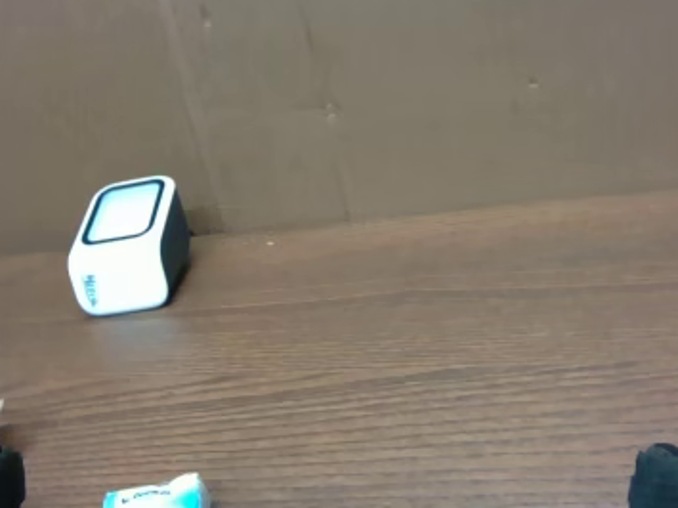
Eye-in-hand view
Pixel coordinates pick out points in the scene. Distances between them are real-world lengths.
point (197, 46) to point (193, 56) dist - 1 cm
point (218, 436) to point (249, 10) dist - 39 cm
point (128, 27) to point (25, 214) dist - 29 cm
